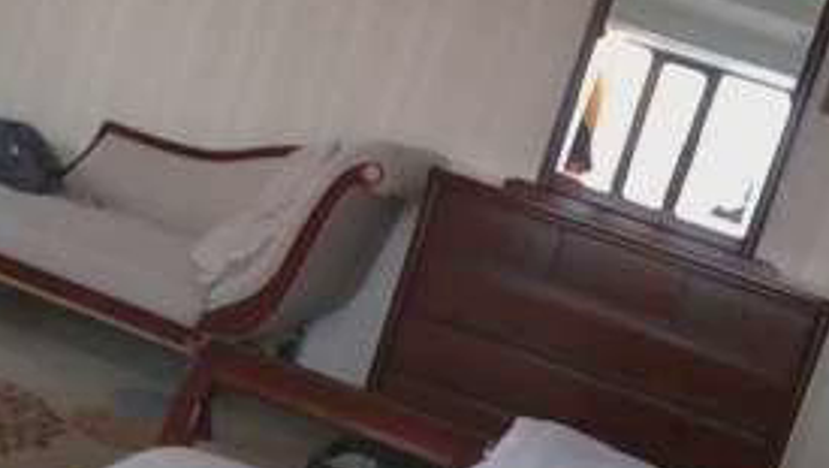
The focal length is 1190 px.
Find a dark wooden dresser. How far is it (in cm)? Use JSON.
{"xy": [544, 303], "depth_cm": 326.6}
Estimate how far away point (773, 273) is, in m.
3.483
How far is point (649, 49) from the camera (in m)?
3.595
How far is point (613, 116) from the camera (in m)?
3.631
